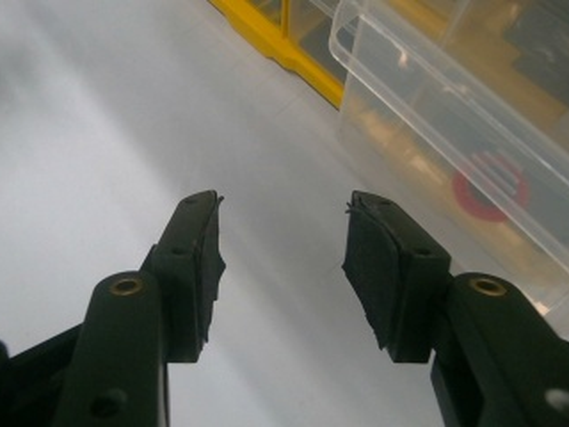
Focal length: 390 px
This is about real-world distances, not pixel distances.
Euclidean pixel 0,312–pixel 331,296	23.6 cm
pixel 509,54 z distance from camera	18.0 cm
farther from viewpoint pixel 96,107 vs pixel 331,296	Pixel 96,107
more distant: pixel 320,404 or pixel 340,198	Pixel 340,198
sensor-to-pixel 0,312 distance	25.9 cm
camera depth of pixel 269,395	24.9 cm
